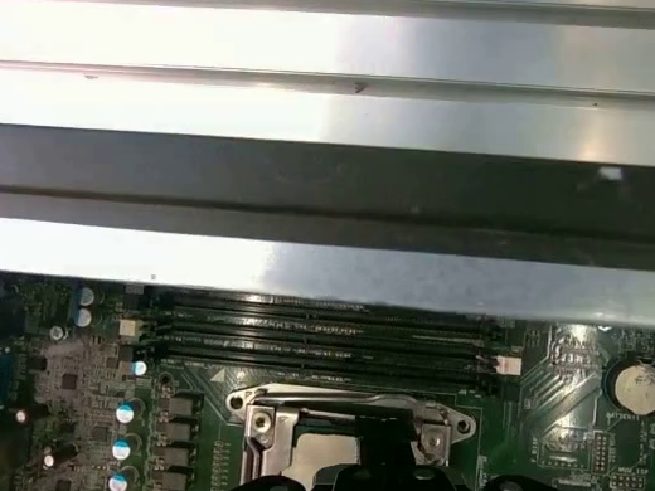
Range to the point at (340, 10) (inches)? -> 10
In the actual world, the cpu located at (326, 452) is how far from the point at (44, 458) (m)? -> 0.12
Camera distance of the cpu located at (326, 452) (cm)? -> 20
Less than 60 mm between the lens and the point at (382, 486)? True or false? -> false
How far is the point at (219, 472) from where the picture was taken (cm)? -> 21
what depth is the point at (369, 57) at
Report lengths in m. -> 0.24
